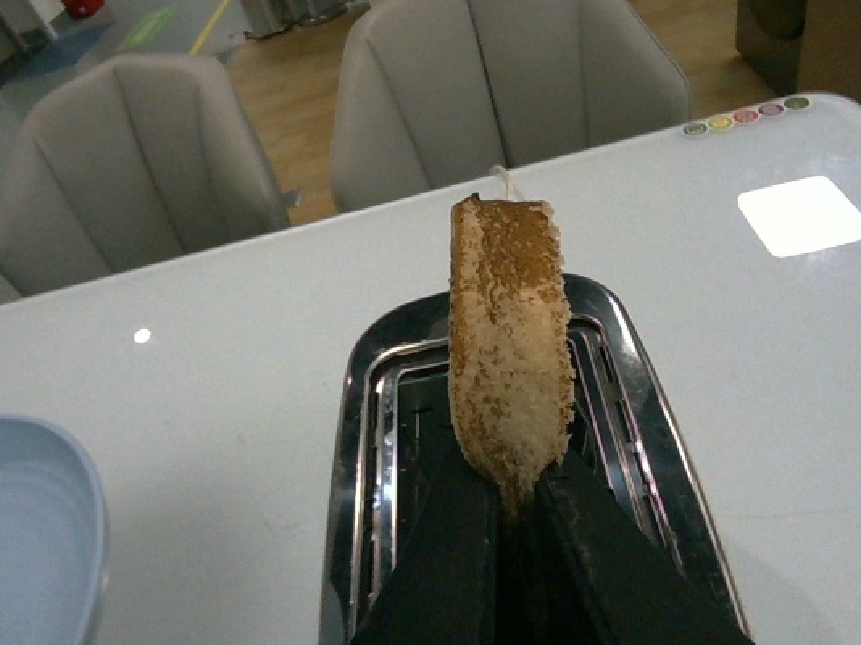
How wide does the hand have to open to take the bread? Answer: 0.016 m
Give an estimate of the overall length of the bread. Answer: 0.045 m
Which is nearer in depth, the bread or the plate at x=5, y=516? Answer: the bread
